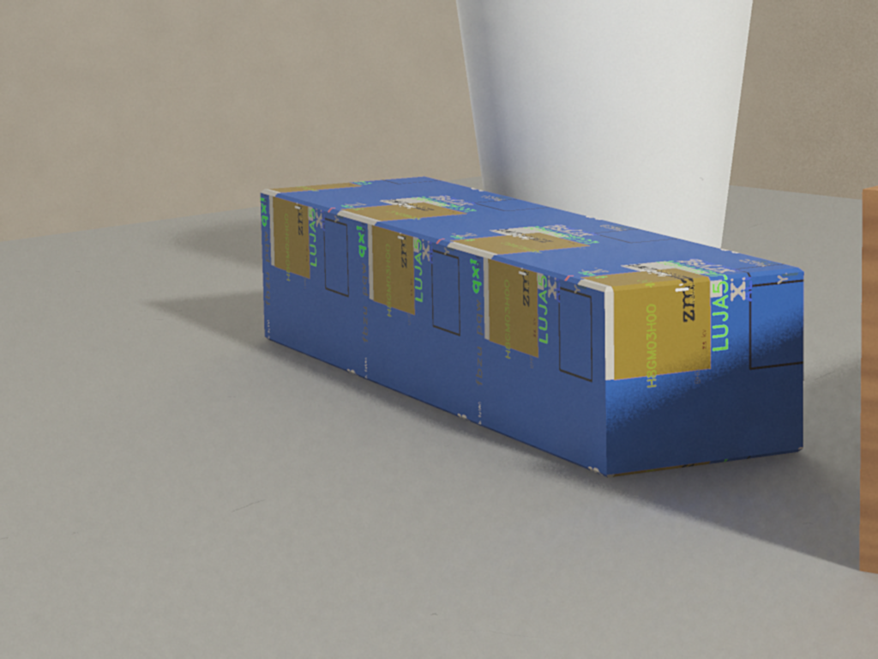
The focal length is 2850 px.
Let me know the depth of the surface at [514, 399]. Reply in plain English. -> Relative to the camera, the surface at [514, 399] sits at a depth of 59.1 cm.
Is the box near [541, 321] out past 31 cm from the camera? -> Yes.
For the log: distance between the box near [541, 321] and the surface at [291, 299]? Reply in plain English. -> The vector from the box near [541, 321] to the surface at [291, 299] has a length of 13.1 cm.
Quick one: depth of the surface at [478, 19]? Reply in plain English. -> Relative to the camera, the surface at [478, 19] sits at a depth of 69.8 cm.
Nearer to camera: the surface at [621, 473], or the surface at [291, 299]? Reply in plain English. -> Of the surface at [621, 473] and the surface at [291, 299], the camera is closer to the surface at [621, 473].
